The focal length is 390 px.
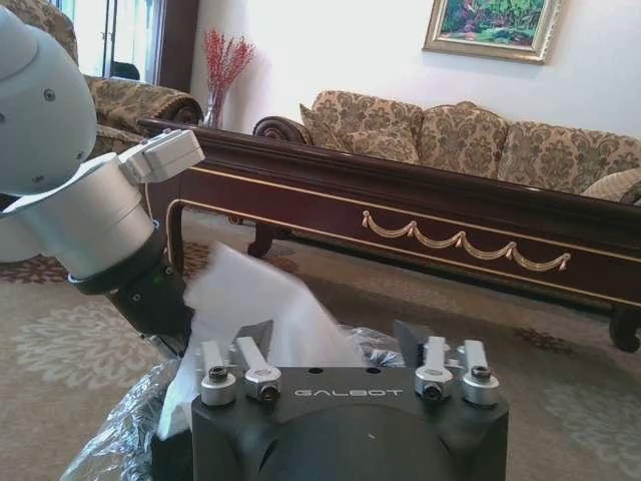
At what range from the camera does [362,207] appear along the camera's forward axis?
0.928m

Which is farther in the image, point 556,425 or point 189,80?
point 189,80

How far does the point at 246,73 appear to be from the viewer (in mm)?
3090

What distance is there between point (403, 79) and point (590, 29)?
46.27 inches

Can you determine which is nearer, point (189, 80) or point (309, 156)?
point (309, 156)

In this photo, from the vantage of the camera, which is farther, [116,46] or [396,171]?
[116,46]

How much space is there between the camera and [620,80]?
246.3 centimetres

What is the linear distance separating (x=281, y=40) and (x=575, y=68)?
2.035 m

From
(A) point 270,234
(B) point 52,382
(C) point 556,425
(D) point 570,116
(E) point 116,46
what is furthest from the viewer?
(E) point 116,46

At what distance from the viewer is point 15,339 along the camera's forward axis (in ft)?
2.724

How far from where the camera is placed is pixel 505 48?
8.526 feet

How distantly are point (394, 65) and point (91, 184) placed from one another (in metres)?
2.923

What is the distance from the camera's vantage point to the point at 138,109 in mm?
1651

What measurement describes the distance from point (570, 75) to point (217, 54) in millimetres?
2428

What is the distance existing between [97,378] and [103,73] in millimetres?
3008

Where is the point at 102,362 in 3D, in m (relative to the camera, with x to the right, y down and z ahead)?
(-0.442, 0.247, 0.808)

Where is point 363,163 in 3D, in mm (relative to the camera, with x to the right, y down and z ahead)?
(106, -178, 881)

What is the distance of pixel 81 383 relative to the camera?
73.2 centimetres

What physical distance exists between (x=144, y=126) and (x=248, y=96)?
2285mm

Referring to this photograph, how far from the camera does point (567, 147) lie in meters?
2.314

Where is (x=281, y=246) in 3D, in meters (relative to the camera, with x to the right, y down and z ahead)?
(-0.180, 0.015, 2.090)

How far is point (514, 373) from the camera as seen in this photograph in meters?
1.105

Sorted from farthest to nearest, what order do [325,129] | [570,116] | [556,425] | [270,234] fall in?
1. [570,116]
2. [325,129]
3. [270,234]
4. [556,425]
